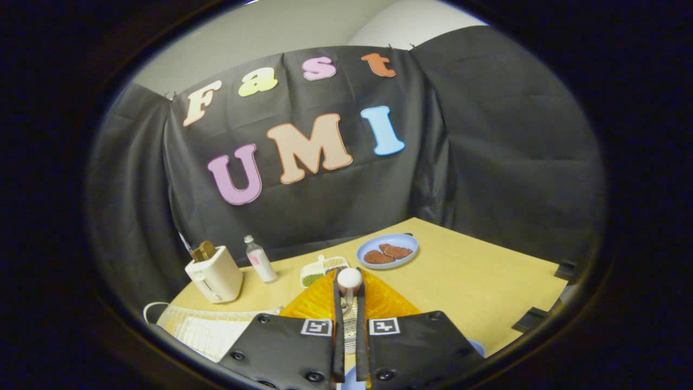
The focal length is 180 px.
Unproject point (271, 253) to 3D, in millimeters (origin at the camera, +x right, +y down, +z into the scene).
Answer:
(-438, 328, 883)

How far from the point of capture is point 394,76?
879 mm

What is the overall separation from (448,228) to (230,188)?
1327 mm

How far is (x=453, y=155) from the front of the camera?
961 millimetres

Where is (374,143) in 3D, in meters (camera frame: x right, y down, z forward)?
(0.137, -0.373, 0.917)

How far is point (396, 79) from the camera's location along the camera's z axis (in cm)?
88.6

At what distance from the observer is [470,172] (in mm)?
874

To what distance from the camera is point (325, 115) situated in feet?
2.724

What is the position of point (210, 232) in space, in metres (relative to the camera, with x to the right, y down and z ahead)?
(-0.781, 0.193, 0.749)

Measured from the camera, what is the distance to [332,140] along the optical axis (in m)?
0.864

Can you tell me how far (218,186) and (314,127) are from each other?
0.618 meters

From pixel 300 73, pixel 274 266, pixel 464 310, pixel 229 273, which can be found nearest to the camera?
pixel 464 310

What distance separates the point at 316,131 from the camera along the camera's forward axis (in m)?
0.837

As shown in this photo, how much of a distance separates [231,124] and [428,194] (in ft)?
3.994

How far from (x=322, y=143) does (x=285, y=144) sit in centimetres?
19.5

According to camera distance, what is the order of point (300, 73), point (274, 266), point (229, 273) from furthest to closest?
point (300, 73) → point (274, 266) → point (229, 273)

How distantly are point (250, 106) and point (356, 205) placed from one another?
2.861 feet

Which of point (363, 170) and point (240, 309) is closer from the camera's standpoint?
point (240, 309)

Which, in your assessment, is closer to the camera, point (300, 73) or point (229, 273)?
point (229, 273)

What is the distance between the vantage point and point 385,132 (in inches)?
36.00

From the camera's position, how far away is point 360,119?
879mm

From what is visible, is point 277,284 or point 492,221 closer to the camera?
point 277,284

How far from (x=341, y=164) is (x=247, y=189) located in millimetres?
513
